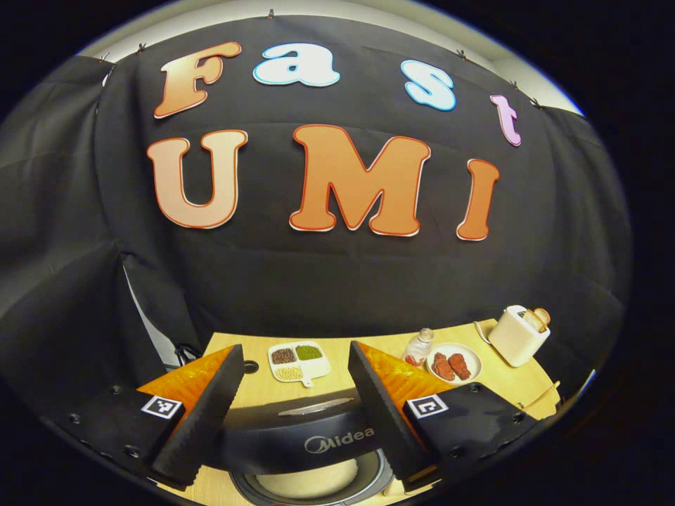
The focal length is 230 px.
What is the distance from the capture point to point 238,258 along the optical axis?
1.988 feet

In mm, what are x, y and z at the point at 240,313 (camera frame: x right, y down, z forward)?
(-326, 241, 696)

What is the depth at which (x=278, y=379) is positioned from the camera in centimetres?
48.2

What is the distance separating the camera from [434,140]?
1.752ft

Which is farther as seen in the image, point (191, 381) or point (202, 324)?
point (202, 324)

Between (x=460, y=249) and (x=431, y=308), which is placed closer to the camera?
(x=460, y=249)

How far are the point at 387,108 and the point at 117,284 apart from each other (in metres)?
1.07

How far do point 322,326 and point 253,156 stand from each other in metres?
0.64

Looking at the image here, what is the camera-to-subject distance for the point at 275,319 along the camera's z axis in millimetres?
710

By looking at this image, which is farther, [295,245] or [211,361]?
[295,245]

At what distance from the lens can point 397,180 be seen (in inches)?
22.21

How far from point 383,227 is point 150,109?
0.83 m

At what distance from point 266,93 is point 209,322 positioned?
0.94 m

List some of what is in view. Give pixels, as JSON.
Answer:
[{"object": "rice cooker", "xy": [311, 485]}]

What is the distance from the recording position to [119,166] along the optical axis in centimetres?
41.6

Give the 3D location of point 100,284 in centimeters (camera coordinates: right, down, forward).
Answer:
(-73.8, 11.3, 40.6)

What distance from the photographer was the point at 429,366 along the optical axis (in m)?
0.55

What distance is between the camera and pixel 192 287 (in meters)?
0.68
